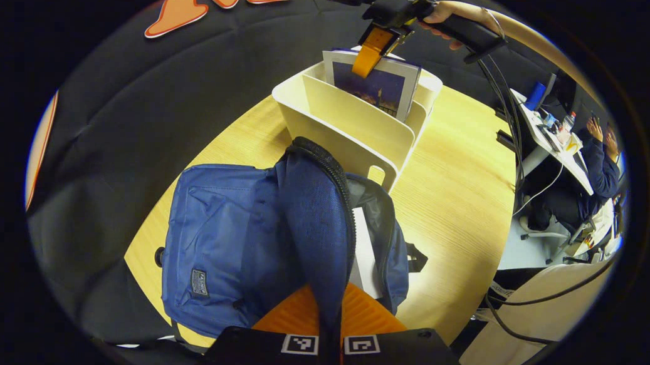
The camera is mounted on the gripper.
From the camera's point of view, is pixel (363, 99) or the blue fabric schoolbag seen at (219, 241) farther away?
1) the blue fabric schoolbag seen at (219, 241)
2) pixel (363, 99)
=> 2
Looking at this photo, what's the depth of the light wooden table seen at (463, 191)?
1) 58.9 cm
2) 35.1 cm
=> 2
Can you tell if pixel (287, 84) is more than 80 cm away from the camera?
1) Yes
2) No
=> 2
